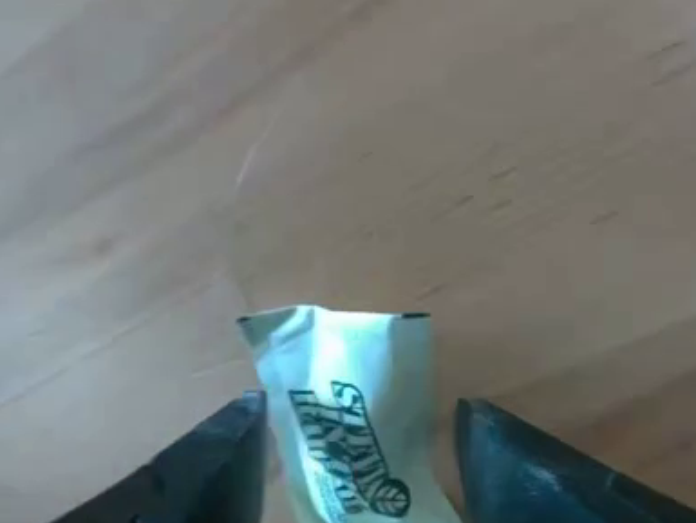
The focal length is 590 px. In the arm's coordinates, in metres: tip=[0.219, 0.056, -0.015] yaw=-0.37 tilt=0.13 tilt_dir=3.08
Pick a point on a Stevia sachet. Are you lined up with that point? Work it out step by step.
Stevia sachet: at (351, 446)
Spot straight below the gripper: (372, 426)
Offset right in the image: about -0.003 m
Offset up in the image: about 0.002 m
Image right, in the arm's axes = (cos(yaw), sin(yaw)) = (cos(-0.37), sin(-0.37)) = (0.932, -0.362)
Image up, in the arm's axes = (-sin(yaw), cos(yaw)) = (0.362, 0.932)
Move = offset right * image right + offset up * image up = -0.003 * (0.932, -0.362) + 0.002 * (0.362, 0.932) = (-0.002, 0.003) m
New position = tip + move = (0.219, 0.056) + (-0.002, 0.003) = (0.217, 0.059) m
Distance to move = sqrt((-0.002)^2 + 0.003^2) = 0.004 m
Lined up (within 0.02 m)? 0.004 < 0.02, so yes
